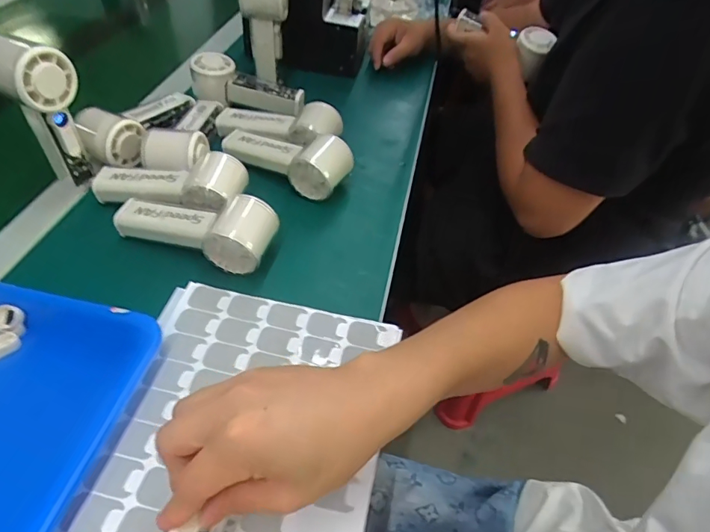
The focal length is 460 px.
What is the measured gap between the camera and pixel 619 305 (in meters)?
0.312

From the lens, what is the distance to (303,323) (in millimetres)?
410

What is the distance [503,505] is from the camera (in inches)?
17.78

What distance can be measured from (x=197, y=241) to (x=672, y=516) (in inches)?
16.49

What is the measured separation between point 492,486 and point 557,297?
0.250 metres

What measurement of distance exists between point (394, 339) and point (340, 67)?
505 millimetres

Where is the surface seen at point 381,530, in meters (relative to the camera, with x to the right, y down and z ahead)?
(0.026, 0.262, 0.455)

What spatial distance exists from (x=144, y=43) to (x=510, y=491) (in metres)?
1.543

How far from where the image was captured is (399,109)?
0.696 meters

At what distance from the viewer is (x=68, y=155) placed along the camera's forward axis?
482 millimetres

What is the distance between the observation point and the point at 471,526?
444 millimetres

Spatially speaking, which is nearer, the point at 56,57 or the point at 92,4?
the point at 56,57

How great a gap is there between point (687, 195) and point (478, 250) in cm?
27.8

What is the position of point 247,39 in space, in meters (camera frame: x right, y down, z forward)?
(-0.166, -0.349, 0.709)

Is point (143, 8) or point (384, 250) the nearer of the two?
point (384, 250)

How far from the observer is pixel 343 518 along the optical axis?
31.0 cm

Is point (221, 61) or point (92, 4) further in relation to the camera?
point (92, 4)

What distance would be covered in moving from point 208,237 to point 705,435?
1.283 ft

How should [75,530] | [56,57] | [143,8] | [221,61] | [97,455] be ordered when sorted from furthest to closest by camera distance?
[143,8] → [221,61] → [56,57] → [97,455] → [75,530]

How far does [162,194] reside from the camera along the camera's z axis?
0.479 m

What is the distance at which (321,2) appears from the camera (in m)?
0.680

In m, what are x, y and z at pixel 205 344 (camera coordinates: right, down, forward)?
(-0.126, 0.067, 0.390)

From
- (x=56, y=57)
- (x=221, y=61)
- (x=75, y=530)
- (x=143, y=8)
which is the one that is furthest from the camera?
(x=143, y=8)
